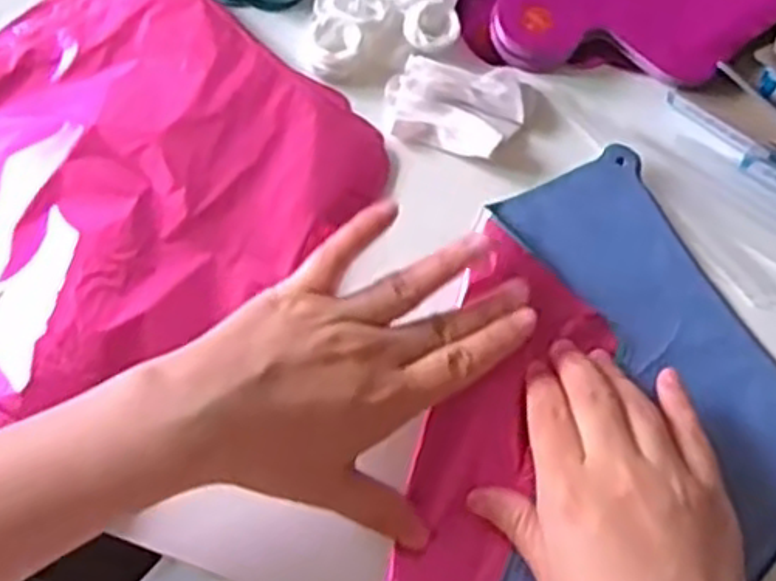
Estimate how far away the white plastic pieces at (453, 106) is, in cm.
45.2
